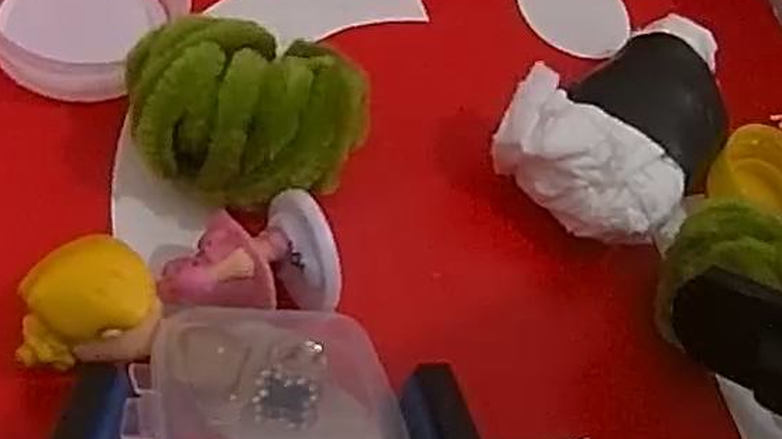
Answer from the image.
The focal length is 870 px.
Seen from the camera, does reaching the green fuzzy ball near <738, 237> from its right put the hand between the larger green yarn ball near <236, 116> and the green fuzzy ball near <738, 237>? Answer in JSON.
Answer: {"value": "no"}
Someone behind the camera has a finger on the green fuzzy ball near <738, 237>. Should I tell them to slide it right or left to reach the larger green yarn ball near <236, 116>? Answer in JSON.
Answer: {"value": "left"}
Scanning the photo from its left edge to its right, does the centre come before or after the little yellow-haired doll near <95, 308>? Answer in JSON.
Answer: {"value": "after"}
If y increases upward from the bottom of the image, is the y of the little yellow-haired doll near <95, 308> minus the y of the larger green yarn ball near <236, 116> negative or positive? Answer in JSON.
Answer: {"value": "negative"}
